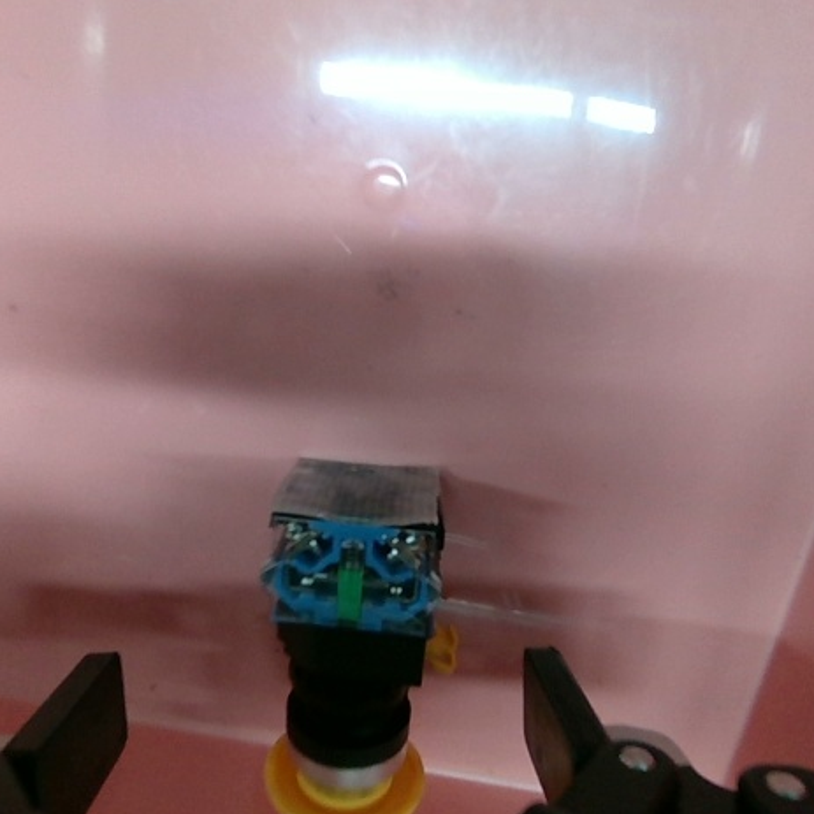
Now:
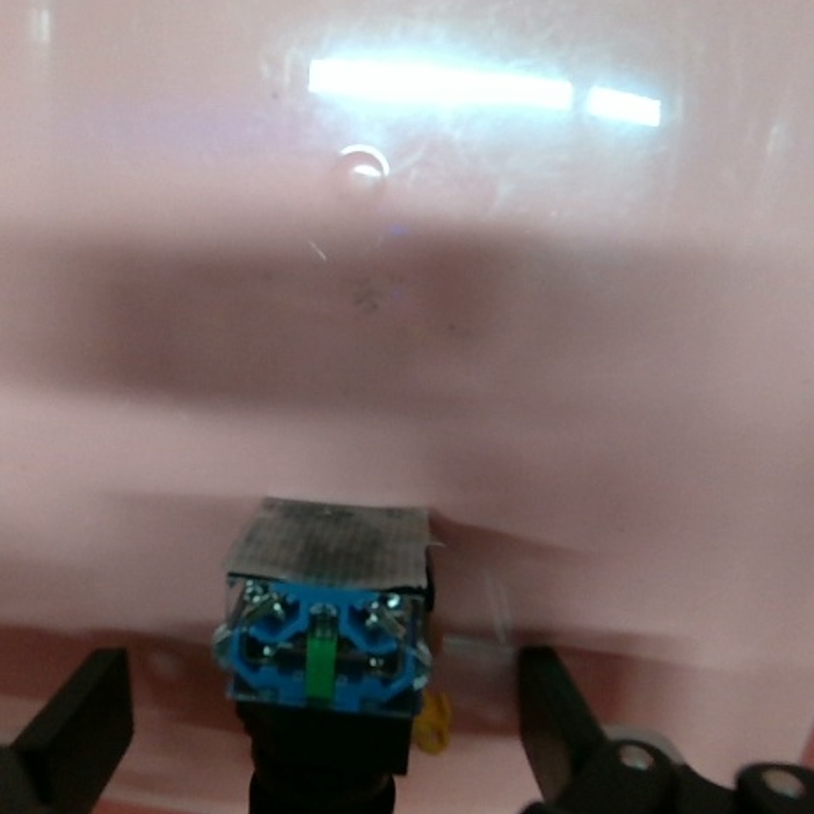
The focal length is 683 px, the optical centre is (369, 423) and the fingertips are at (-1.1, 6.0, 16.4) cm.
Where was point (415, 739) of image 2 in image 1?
[428, 657]
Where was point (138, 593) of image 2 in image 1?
[187, 547]
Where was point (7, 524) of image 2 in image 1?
[75, 489]
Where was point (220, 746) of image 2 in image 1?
[259, 679]
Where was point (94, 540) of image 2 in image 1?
[150, 501]
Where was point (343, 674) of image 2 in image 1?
[368, 599]
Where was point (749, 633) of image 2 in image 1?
[709, 591]
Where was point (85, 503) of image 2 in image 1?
[144, 469]
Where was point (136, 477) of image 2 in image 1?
[189, 445]
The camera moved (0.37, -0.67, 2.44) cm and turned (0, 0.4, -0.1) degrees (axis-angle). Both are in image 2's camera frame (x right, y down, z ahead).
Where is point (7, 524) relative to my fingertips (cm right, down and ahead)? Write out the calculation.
In image 1: (75, 489)
Lens distortion: small
Corrected for the turn = (75, 489) rotated by (0, -0.4, 0.1) degrees = (69, 489)
Shift in x = 69 - 7 = 62 px
Pixels from centre = 69 - 369 = -300 px
Depth = (focal length * move right - pixels from centre * move ahead) / shift = (683 * 0.37 - (-300) * 2.44) / 62 = (252.71 - (-732)) / 62 = 984.71 / 62 = 15.9 cm
Right of the camera = (x - centre x) * depth / focal length = (7 - 369) * 15.9 / 683 = -8.4 cm
Down from the camera = (y - centre y) * depth / focal length = (524 - 423) * 15.9 / 683 = 2.4 cm
Offset = (right, down, depth) - fingertips = (-8.4, 2.4, 15.9) - (-1.1, 6.0, 16.4) = (-7.3, -3.6, -0.5) cm
Between the fingers? no
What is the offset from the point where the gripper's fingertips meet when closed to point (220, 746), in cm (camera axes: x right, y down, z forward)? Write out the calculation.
In image 1: (259, 679)
Lens distortion: small
Corrected for the turn = (259, 679) rotated by (0, -0.4, 0.1) degrees = (254, 679)
Shift in y = 679 - 746 = -67 px
Pixels from centre = 679 - 423 = 256 px
Depth = (focal length * move down - pixels from centre * move ahead) / shift = (683 * (-0.67) - 256 * 2.44) / (-67) = (-457.61 - 624.64) / (-67) = -1082.25 / (-67) = 16.2 cm
Right of the camera = (x - centre x) * depth / focal length = (220 - 369) * 16.2 / 683 = -3.5 cm
Down from the camera = (y - centre y) * depth / focal length = (746 - 423) * 16.2 / 683 = 7.7 cm
Offset = (right, down, depth) - fingertips = (-3.5, 7.7, 16.2) - (-1.1, 6.0, 16.4) = (-2.4, 1.7, -0.2) cm
Between the fingers? maybe
